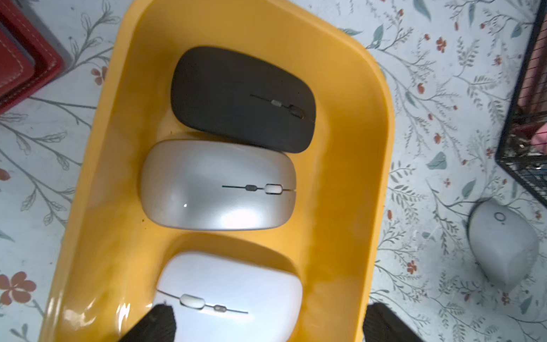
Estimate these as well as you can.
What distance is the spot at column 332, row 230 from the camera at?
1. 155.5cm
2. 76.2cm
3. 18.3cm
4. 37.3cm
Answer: 3
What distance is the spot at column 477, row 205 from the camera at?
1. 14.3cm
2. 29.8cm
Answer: 2
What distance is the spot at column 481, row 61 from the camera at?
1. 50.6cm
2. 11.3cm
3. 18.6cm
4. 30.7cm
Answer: 4
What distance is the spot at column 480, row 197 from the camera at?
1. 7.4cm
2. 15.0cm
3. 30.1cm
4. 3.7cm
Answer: 3
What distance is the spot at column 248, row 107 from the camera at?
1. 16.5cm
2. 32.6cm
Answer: 1
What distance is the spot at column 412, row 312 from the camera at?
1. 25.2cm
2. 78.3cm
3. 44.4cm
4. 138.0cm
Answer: 1
